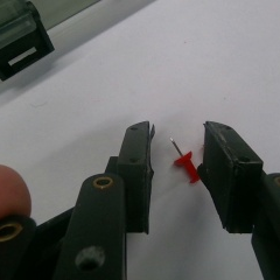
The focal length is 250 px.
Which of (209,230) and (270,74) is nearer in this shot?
(209,230)

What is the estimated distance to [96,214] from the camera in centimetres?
5.8

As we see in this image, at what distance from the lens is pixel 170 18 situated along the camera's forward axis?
0.445 ft

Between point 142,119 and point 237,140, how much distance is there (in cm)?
5.0

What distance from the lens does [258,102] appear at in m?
0.129

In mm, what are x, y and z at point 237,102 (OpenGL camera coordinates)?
(50, 20, -128)

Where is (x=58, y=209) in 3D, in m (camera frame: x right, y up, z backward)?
(-0.033, -0.029, -0.106)

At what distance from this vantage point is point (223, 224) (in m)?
0.075

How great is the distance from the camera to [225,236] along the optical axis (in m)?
0.111

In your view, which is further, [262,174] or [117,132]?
[117,132]

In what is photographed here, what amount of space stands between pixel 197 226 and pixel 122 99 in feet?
0.222

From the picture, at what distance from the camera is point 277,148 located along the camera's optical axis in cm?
12.4

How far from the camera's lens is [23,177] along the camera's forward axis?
108 millimetres

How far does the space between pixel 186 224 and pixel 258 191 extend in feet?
0.159

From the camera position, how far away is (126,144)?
0.269 ft

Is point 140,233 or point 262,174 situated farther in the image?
point 140,233

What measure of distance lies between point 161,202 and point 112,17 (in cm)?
9.7

